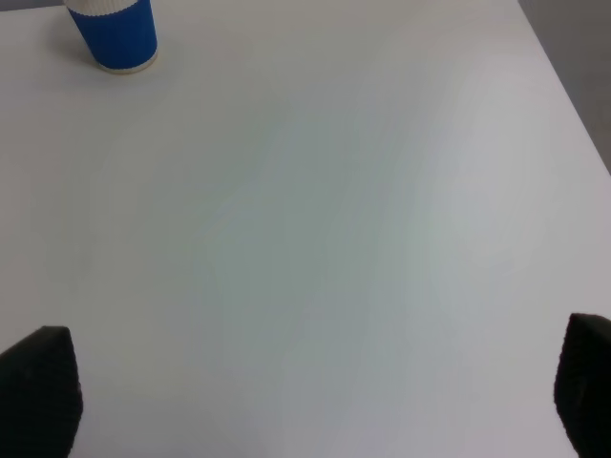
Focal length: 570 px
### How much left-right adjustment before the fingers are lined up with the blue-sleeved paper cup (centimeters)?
15.2 left

